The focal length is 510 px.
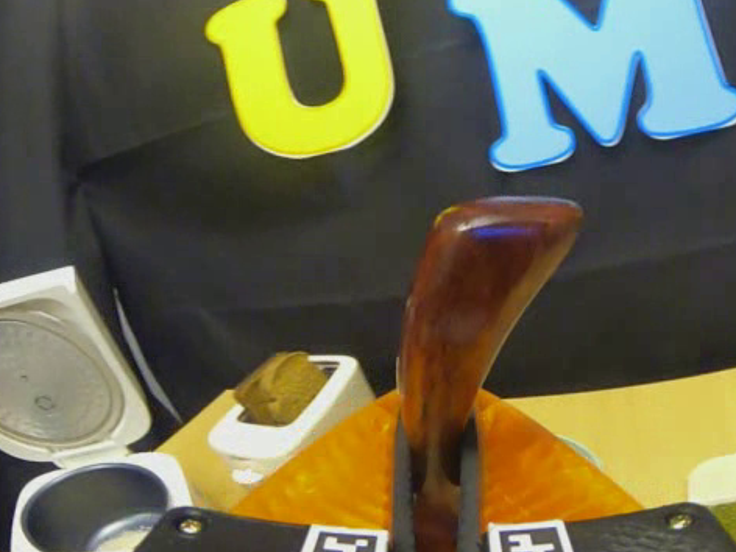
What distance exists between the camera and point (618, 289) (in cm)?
62.3

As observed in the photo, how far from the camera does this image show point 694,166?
522mm

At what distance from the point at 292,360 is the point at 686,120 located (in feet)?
1.90

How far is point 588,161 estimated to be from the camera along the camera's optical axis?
58.1 cm

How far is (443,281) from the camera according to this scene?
0.09 meters

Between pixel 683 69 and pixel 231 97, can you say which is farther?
pixel 231 97

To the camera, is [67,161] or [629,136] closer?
[629,136]

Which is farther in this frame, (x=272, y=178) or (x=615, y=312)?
(x=272, y=178)

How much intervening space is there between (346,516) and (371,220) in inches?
26.34

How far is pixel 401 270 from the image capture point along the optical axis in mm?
751

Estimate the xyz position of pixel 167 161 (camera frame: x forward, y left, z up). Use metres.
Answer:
(0.839, 0.369, 0.218)

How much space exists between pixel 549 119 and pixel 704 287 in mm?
340

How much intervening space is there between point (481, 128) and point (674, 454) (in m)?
0.53

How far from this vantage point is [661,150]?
53.5 cm

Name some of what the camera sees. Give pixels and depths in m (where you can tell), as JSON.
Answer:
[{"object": "wooden table", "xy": [675, 420], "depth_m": 0.511}, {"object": "cooker", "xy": [91, 510]}, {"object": "white chopstick holder", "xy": [264, 442], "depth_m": 0.486}]

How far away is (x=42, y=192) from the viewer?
0.96 meters

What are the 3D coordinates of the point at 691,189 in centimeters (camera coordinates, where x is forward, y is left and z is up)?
(53.5, -41.1, 10.8)

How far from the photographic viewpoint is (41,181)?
95.1cm
